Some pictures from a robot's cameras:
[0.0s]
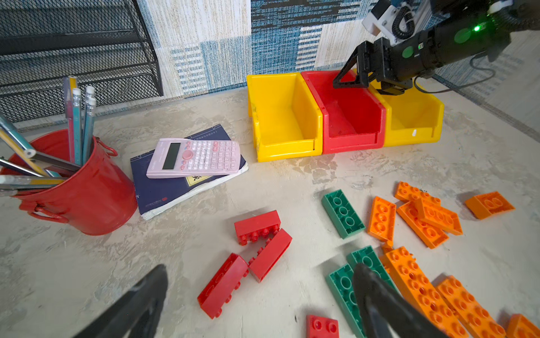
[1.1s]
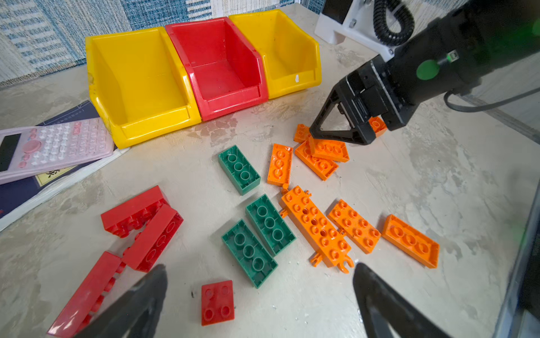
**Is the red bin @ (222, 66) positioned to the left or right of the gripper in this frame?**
Left

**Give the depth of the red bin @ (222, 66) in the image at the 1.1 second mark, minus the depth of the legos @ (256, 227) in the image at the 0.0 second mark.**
15.0 cm

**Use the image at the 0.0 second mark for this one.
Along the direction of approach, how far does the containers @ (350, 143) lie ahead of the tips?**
25.9 cm

